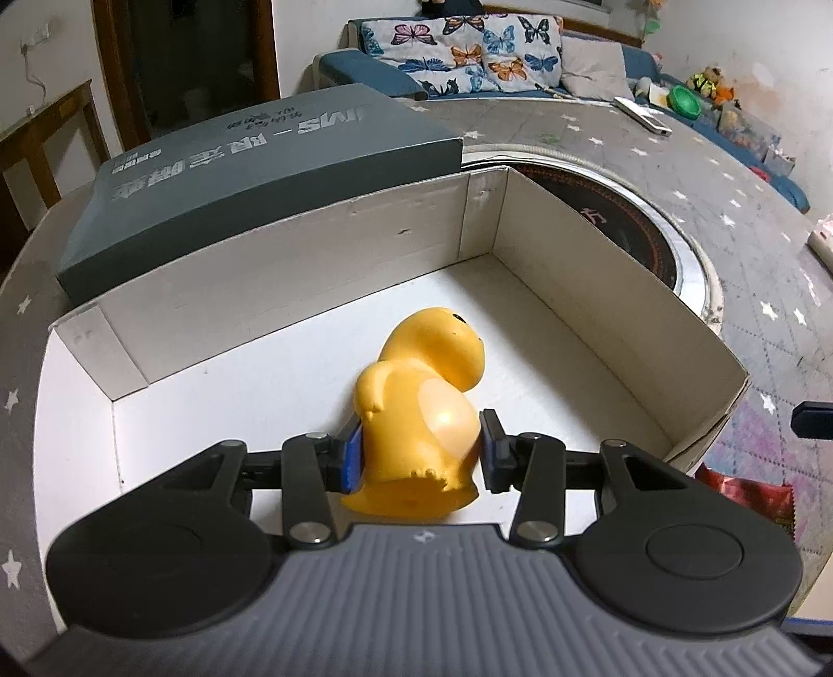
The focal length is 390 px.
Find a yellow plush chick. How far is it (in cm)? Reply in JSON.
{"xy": [420, 426], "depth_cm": 11.9}
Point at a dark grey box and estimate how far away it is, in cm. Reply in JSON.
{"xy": [215, 179], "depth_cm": 20.1}
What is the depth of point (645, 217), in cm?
32.8
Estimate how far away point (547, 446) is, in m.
0.097
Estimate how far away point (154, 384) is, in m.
0.180
